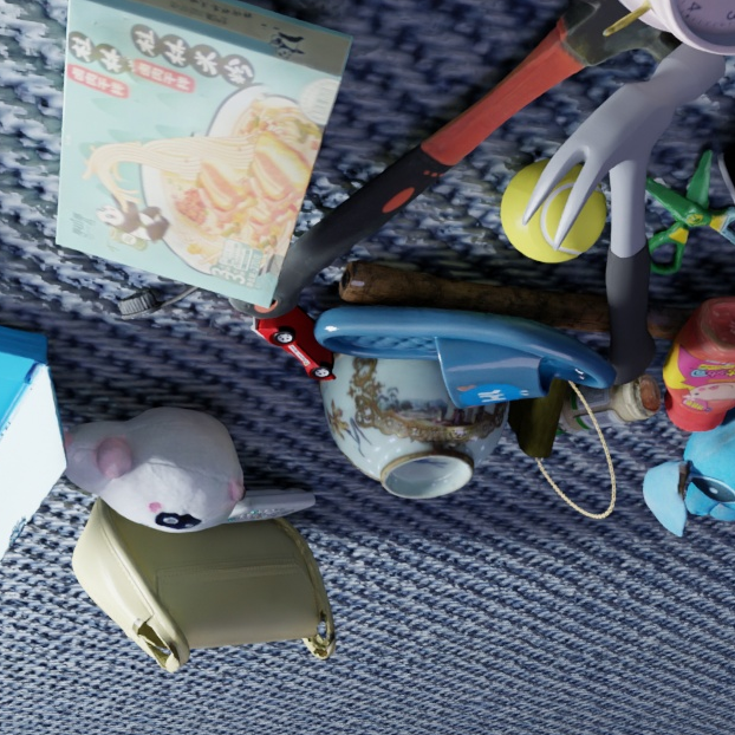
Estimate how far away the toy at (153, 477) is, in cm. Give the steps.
Endpoints: (65, 469), (242, 469)
Actual size: about 14.3 cm
Size in the image = 242 - 65 = 177 px
Focal length: about 1080 px
Distance from the camera = focal length * actual size / size in the image = 1080 * 14.3 / 177 = 87.3 cm
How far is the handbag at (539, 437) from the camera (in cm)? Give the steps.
Endpoints: (540, 397), (605, 519)
Actual size: about 10.2 cm
Size in the image = sqrt((605 - 540)^2 + (519 - 397)^2) = 138 px
Distance from the camera = focal length * actual size / size in the image = 1080 * 10.2 / 138 = 79.8 cm
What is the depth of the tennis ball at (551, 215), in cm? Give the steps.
Endpoints: (499, 213), (607, 213)
Actual size: about 6.8 cm
Size in the image = 607 - 499 = 108 px
Distance from the camera = focal length * actual size / size in the image = 1080 * 6.8 / 108 = 68.0 cm
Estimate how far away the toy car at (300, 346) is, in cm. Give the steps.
Endpoints: (259, 317), (333, 378)
Actual size: about 7.1 cm
Size in the image = sqrt((333 - 259)^2 + (378 - 317)^2) = 96 px
Distance from the camera = focal length * actual size / size in the image = 1080 * 7.1 / 96 = 79.9 cm
